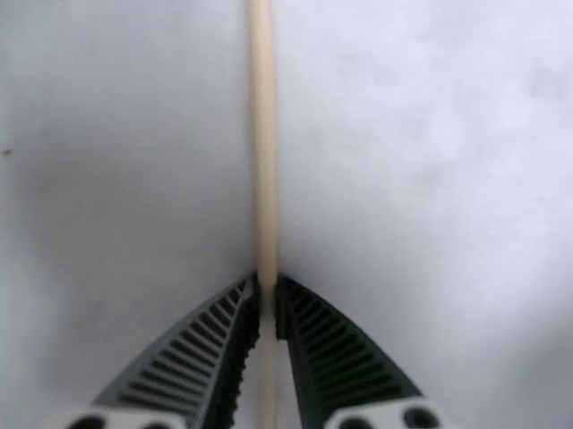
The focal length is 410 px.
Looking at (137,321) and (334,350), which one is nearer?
(334,350)

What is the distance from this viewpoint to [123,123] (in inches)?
4.40

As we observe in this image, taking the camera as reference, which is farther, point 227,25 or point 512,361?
point 512,361

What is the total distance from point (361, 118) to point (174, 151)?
0.053 m

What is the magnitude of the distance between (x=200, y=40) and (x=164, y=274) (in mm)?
75

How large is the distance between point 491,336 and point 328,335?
0.078 metres

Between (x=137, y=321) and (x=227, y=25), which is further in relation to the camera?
(x=137, y=321)

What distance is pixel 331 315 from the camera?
10.9 centimetres

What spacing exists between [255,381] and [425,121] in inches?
4.20

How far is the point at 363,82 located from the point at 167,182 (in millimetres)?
62

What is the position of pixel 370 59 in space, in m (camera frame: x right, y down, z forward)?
(0.023, -0.038, 0.103)

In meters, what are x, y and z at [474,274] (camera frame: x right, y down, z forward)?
(0.064, 0.021, 0.132)

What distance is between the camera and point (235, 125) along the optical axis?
0.112 m

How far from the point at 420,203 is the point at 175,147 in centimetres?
7.3

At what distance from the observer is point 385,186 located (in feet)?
0.389

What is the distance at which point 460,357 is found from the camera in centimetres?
15.0

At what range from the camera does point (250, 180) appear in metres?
0.121

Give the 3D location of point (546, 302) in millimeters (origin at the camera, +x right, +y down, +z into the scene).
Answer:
(91, 31, 138)

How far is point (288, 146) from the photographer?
0.374ft

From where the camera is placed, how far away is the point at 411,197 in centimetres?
12.0

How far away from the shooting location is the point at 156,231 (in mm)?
128
